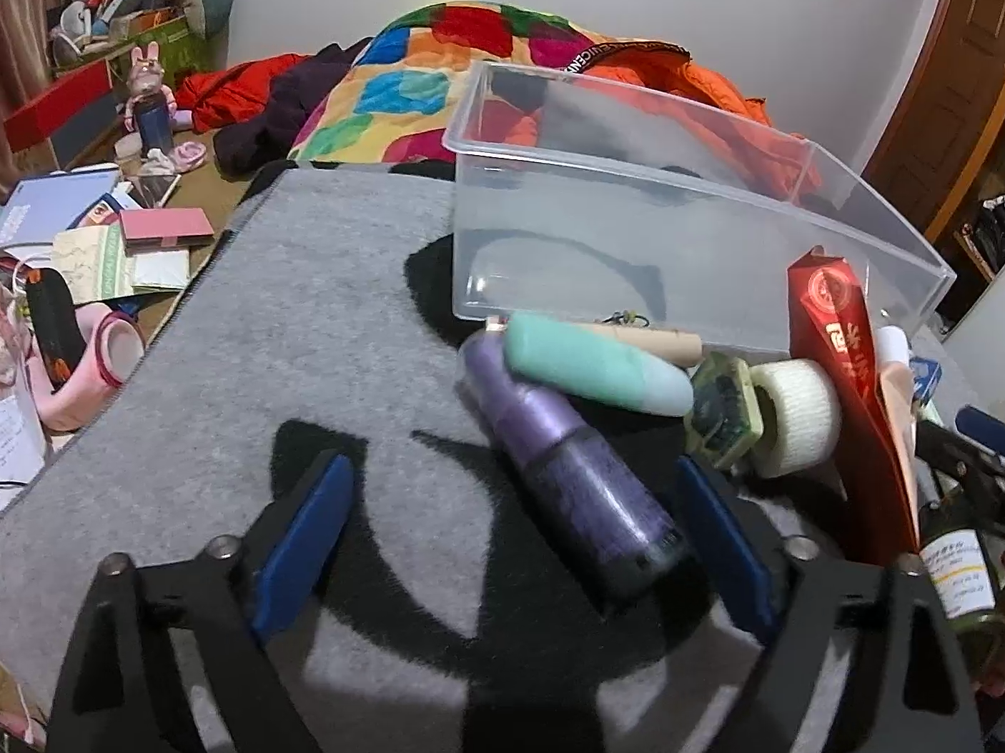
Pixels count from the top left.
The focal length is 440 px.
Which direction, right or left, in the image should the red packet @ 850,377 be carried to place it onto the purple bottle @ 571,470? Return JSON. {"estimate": "left"}
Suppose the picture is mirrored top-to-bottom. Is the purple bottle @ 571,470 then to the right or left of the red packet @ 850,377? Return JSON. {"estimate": "left"}
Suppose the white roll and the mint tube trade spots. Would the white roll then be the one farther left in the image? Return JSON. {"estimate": "yes"}
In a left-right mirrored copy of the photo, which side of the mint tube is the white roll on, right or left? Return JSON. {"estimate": "left"}
